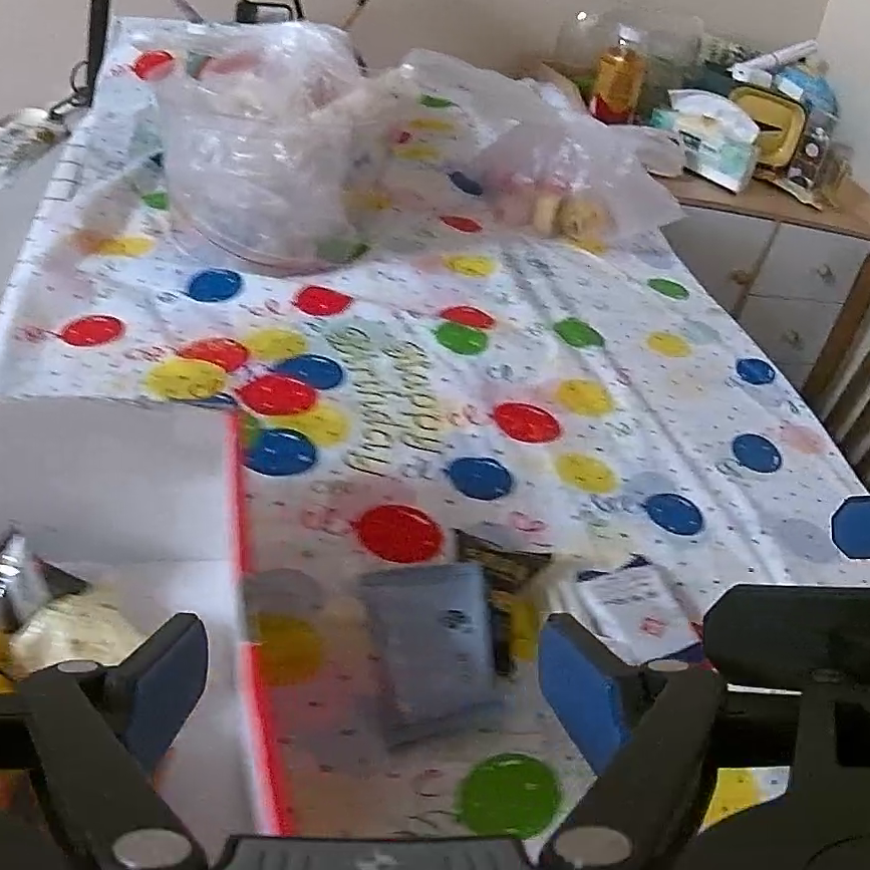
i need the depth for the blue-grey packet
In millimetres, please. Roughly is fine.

339 mm from the camera.

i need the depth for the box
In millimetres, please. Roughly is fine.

269 mm from the camera.

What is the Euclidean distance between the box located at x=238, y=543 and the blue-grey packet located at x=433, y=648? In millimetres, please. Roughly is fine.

About 119 mm, straight-line.

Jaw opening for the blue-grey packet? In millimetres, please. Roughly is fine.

That'd be about 57 mm.

